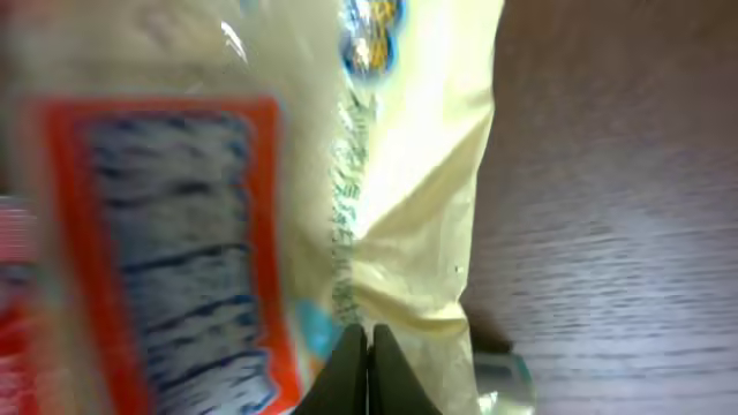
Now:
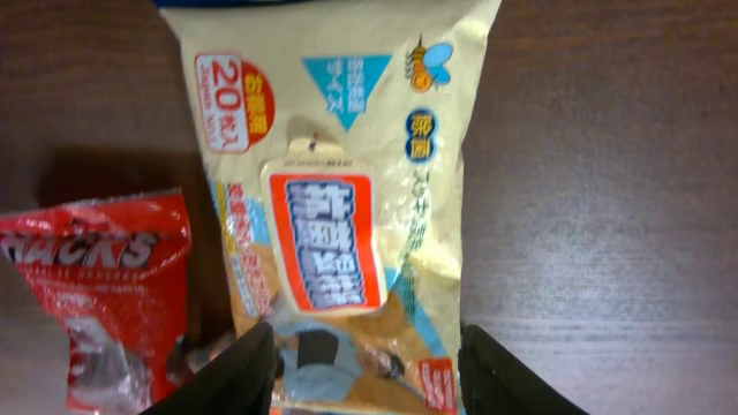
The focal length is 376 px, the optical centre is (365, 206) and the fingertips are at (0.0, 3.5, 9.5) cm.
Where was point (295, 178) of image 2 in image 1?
[103, 111]
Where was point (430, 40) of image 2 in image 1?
out of view
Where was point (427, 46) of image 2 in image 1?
out of view
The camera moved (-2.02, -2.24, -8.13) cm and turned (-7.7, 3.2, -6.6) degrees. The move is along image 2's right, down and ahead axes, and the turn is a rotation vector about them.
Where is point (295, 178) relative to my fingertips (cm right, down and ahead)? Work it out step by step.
Match in image 1: (103, 111)
Lens distortion: small
Corrected for the turn = (103, 111) rotated by (7.7, -3.2, 6.6) degrees = (73, 15)
Disparity in x = 73 - 295 = -222 px
Pixels from centre = 73 - 365 = -292 px
Depth = (focal length · move right - pixels from centre · move ahead) / disparity = (376 · (-2.02) - (-292) · (-8.13)) / (-222) = (-759.52 - 2373.96) / (-222) = -3133.48 / (-222) = 14.1 cm
Right of the camera = (x - centre x) · depth / focal length = (295 - 365) · 14.1 / 376 = -2.6 cm
Down from the camera = (y - centre y) · depth / focal length = (178 - 206) · 14.1 / 376 = -1.1 cm
From the fingertips = (right, down, depth) - fingertips = (-2.6, -1.1, 14.1) - (0.0, 3.5, 9.5) = (-2.6, -4.6, 4.6) cm
If I closed now, would that point be between the fingertips? no
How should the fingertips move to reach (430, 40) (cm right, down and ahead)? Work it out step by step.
Match in image 1: out of view, so can't triangulate
Estimated depth ≈ 12.7 cm
Right of the camera = (x - centre x) · depth / focal length = (430 - 365) · 12.7 / 376 = 2.2 cm
Down from the camera = (y - centre y) · depth / focal length = (40 - 206) · 12.7 / 376 = -5.6 cm
From the fingertips = (right, down, depth) - fingertips = (2.2, -5.6, 12.7) - (0.0, 3.5, 9.5) = (2.2, -9.1, 3.2) cm
If I closed now, would that point be between the fingertips? no
